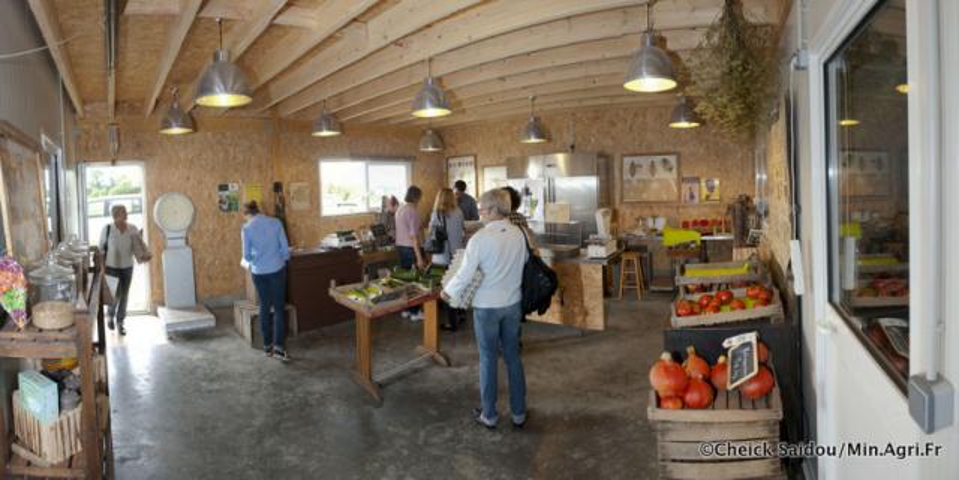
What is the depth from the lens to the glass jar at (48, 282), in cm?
267.0
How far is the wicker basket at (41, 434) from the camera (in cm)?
248.8
